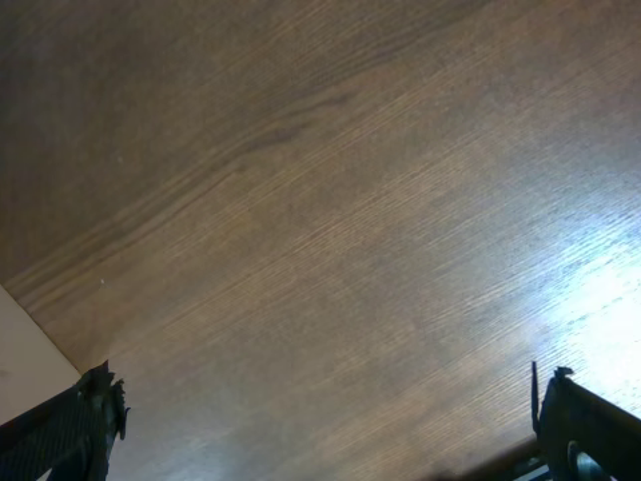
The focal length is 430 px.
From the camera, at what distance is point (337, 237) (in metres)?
0.340

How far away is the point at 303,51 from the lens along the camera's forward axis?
322mm

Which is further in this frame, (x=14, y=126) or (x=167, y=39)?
(x=14, y=126)

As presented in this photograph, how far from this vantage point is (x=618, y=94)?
0.992ft

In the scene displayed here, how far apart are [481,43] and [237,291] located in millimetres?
264

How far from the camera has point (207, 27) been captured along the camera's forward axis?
327 millimetres

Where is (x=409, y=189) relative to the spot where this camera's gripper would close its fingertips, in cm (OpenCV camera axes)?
(6.6, -7.4, 23.3)

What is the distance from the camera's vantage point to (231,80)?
33.1 centimetres

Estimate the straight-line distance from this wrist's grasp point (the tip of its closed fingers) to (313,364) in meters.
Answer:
0.272

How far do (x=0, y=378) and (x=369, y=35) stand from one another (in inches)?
14.24

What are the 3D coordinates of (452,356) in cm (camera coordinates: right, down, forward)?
(10.6, 9.3, 34.5)

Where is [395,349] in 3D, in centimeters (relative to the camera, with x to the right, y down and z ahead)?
(6.1, 8.8, 34.9)

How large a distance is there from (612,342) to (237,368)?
301mm

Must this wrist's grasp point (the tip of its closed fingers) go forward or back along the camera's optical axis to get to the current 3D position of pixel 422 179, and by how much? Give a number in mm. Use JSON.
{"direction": "forward", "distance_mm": 231}

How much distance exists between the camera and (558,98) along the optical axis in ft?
1.008

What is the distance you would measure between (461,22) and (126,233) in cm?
30.5

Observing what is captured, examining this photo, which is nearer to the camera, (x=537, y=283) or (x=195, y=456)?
(x=537, y=283)

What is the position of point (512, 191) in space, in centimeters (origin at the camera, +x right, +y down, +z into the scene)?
(14.4, -3.6, 32.1)

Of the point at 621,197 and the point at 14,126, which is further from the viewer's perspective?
the point at 14,126

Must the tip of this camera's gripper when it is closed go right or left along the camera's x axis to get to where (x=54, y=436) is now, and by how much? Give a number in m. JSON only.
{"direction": "left", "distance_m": 0.047}

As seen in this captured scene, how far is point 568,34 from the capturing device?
0.300 meters

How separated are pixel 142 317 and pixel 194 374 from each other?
66 mm

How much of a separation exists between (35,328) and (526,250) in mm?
407

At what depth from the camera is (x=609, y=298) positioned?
32.5 centimetres

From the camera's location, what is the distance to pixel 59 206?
1.183 ft

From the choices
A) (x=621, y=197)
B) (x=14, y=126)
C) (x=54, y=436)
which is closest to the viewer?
(x=54, y=436)

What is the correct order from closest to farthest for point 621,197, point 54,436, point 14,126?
point 54,436
point 621,197
point 14,126
